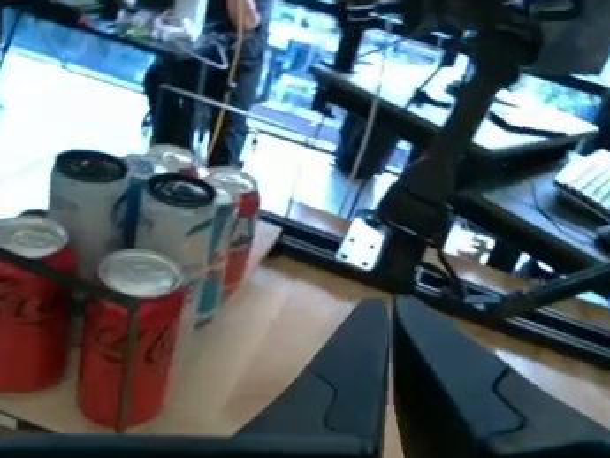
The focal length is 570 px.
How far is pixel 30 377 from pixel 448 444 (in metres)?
0.42

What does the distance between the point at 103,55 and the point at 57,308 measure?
12.643 feet

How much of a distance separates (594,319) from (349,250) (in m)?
0.38

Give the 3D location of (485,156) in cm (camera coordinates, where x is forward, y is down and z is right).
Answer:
(102.6, -13.2, 32.9)

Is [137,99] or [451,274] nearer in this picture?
[451,274]

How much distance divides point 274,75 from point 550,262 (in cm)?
289.1

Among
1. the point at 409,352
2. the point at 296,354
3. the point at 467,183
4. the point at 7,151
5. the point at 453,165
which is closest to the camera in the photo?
the point at 409,352

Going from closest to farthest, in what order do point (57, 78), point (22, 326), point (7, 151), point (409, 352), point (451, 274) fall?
point (409, 352) < point (22, 326) < point (451, 274) < point (7, 151) < point (57, 78)

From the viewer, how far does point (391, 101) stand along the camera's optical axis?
3.583ft

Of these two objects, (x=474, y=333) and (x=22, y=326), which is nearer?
(x=22, y=326)

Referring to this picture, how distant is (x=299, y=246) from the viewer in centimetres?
78.9

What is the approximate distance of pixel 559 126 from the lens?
1263mm

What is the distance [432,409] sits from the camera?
7.3cm

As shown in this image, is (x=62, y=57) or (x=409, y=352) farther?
(x=62, y=57)

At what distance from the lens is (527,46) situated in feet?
2.36

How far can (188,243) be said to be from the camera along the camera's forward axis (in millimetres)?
435

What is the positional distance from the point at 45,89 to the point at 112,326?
3.74m

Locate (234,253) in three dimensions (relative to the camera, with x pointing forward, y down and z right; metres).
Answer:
(0.567, 0.024, -0.069)

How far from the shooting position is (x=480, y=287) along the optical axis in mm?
798

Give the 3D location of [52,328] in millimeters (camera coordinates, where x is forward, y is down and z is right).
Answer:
(409, 69, -177)

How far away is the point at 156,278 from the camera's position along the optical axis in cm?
39.2

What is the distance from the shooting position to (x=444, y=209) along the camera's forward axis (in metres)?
0.72

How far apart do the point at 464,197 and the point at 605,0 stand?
20.46 inches
